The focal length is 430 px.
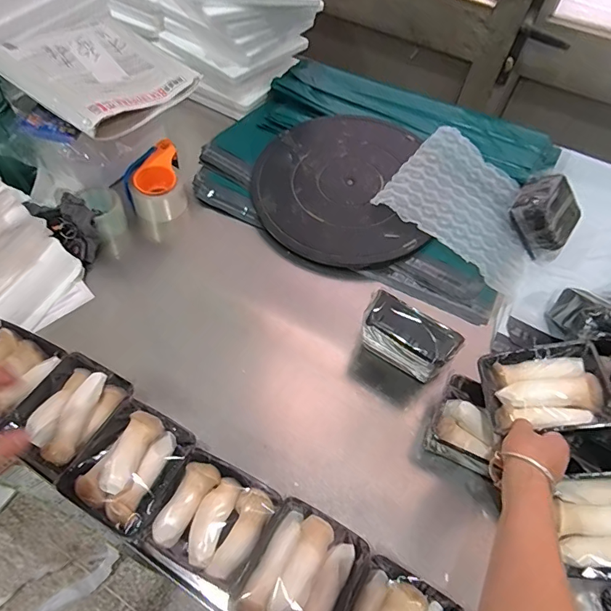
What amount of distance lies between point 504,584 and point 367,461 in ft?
0.93

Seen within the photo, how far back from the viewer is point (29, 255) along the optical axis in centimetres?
70.7

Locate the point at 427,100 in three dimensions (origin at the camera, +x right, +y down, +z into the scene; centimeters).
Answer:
(28.7, -48.5, 108.8)

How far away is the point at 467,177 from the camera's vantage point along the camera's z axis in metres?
0.91

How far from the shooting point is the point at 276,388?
676 millimetres

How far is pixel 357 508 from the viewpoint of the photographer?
22.73 inches

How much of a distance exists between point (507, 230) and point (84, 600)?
1433 mm

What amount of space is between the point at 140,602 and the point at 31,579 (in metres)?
0.31

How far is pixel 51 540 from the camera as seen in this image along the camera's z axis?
1210mm

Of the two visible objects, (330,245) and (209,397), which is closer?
(209,397)

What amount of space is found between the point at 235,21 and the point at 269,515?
0.92 metres

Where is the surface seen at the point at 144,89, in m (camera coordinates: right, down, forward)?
(-0.297, -0.394, 0.807)

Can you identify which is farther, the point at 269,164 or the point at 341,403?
the point at 269,164

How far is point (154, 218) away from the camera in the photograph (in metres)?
0.84

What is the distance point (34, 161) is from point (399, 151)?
2.316 feet

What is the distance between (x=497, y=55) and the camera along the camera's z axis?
1.15 meters

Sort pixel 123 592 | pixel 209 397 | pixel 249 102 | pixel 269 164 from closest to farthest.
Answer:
pixel 209 397 → pixel 269 164 → pixel 249 102 → pixel 123 592

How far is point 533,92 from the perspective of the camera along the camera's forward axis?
1190 millimetres

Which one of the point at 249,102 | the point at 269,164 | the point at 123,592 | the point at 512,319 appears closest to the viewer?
the point at 512,319

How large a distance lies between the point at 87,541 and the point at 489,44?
1752 millimetres

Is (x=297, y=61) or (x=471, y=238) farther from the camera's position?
(x=297, y=61)

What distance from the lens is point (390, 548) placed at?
540mm

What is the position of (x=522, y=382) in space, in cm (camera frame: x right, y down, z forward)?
(29.1, 10.5, 59.5)
